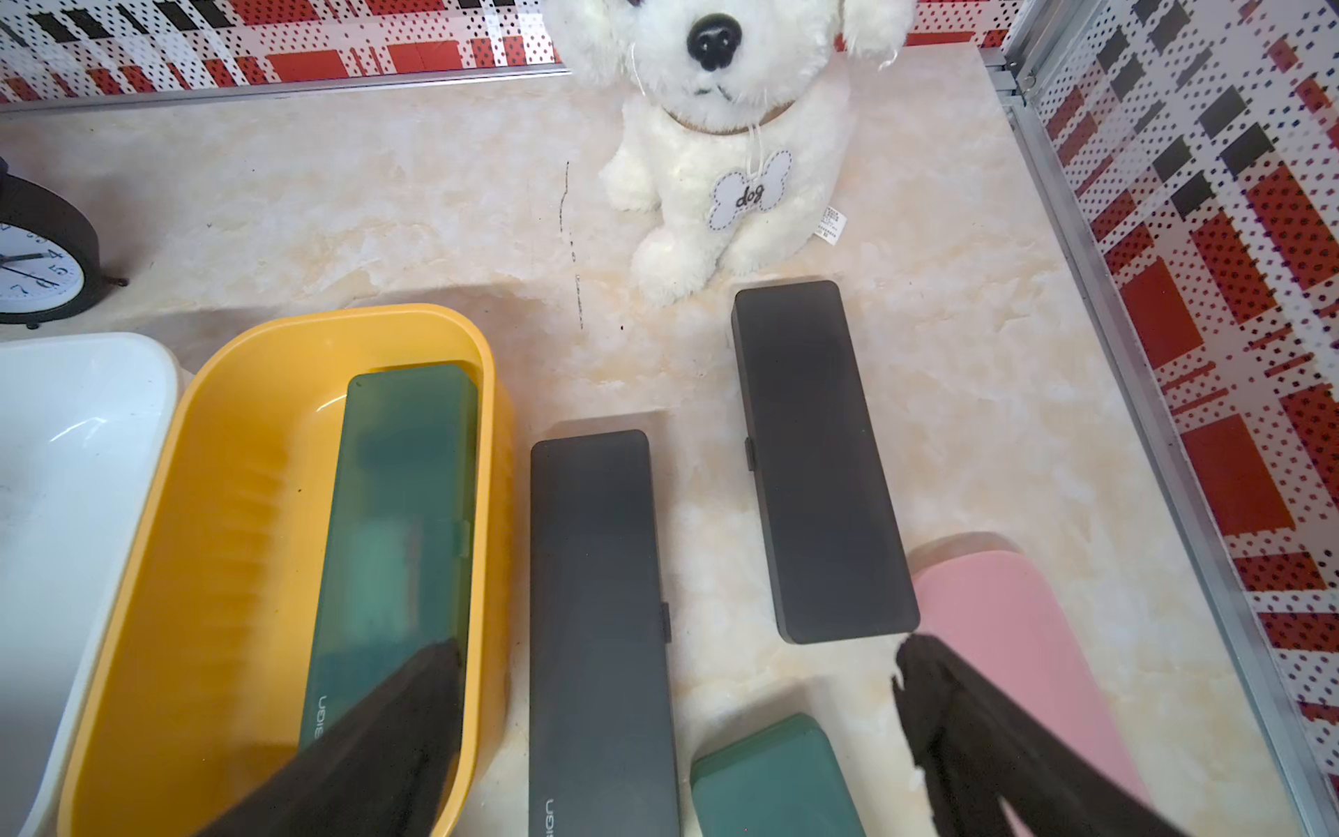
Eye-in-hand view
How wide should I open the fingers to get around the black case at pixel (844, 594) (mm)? 71 mm
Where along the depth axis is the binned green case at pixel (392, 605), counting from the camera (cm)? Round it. 24 cm
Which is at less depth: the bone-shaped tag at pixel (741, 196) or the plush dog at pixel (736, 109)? the plush dog
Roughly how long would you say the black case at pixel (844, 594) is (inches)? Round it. 8 in
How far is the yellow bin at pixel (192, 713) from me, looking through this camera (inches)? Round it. 9 in
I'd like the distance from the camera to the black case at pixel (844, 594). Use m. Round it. 0.24 m
